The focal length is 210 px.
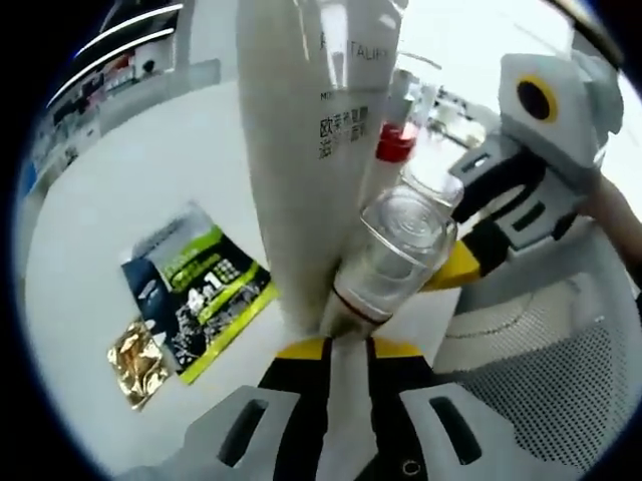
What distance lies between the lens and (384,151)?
8.0 cm

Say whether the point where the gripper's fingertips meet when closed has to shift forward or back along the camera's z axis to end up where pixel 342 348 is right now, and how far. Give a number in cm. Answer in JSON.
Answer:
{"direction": "forward", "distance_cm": 2.1}

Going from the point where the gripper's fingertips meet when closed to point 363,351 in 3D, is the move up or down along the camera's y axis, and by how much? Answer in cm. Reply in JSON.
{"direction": "down", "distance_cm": 2.8}

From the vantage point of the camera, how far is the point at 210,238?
0.174 m

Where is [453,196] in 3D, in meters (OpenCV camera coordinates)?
(0.042, -0.019, 0.071)

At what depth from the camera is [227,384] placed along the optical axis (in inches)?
4.35

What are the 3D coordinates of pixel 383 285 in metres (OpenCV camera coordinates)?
(0.014, 0.013, 0.069)

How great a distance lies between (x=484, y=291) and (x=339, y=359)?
164 mm

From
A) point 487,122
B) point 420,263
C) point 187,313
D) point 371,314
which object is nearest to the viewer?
point 420,263

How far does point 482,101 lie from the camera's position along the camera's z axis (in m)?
1.263

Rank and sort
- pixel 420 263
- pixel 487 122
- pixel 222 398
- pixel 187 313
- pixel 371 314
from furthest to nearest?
pixel 487 122 > pixel 187 313 > pixel 222 398 > pixel 371 314 > pixel 420 263

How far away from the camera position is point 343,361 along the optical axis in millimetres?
140

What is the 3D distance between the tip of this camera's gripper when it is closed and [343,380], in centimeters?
4.5

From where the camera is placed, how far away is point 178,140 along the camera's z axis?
0.286 meters

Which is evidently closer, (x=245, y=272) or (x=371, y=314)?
(x=371, y=314)

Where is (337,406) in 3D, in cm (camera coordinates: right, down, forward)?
(-0.3, 11.1, 11.8)

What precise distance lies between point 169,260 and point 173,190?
0.117 m

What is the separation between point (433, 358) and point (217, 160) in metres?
0.358

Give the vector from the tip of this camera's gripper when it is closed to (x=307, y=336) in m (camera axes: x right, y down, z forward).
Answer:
(-0.023, 0.015, 0.022)

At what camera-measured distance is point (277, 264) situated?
74mm

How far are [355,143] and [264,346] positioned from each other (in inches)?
5.64

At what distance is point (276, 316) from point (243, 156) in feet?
0.789

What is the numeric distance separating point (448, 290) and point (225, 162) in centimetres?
32.7

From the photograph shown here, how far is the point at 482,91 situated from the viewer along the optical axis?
1.199m

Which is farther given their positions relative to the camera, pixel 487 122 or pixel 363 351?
pixel 487 122

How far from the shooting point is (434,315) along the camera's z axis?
17.6 centimetres

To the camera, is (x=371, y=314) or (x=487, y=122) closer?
(x=371, y=314)
